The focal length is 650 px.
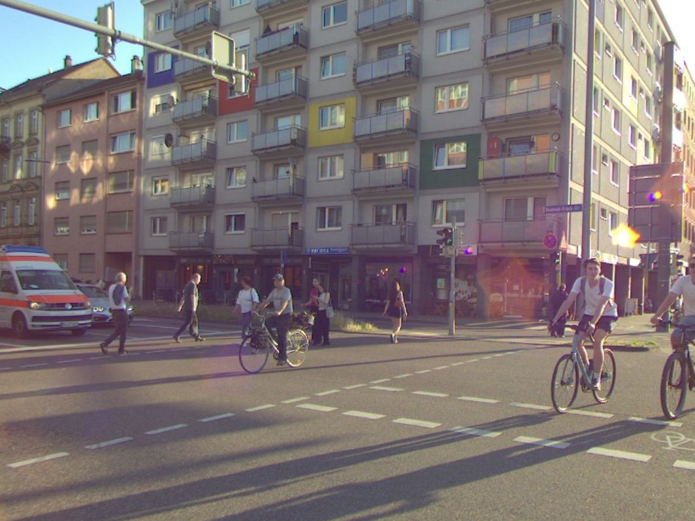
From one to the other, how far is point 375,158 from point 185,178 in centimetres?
1566

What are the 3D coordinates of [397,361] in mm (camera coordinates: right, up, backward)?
(951, -1853, -12314)

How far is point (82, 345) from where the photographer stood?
14911 mm

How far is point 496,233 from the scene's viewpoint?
30.4 m

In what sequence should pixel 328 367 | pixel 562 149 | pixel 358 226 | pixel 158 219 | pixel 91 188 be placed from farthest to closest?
pixel 91 188
pixel 158 219
pixel 358 226
pixel 562 149
pixel 328 367

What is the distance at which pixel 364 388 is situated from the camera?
9.04m

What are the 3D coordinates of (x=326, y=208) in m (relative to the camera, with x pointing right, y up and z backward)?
(-1.19, 2.83, -37.02)

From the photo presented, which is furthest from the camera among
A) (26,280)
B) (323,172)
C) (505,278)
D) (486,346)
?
(505,278)

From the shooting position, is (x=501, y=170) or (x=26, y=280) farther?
(x=501, y=170)

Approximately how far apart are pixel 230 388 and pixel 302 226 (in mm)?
29104

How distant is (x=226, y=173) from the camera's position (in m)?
41.8

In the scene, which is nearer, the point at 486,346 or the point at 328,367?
the point at 328,367

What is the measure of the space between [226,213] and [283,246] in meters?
5.84

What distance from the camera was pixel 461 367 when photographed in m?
11.5

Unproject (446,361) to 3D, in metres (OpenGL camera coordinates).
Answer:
(1.90, -1.87, -12.48)

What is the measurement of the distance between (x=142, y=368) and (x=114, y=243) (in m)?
39.1

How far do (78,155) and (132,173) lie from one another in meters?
7.78

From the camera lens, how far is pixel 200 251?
42710 millimetres

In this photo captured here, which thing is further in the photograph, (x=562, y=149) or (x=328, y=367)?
(x=562, y=149)

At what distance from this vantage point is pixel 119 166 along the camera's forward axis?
47.7 metres

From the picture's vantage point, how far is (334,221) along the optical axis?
3700 centimetres

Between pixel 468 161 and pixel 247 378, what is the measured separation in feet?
79.5

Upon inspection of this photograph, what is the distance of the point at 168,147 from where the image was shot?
147 ft
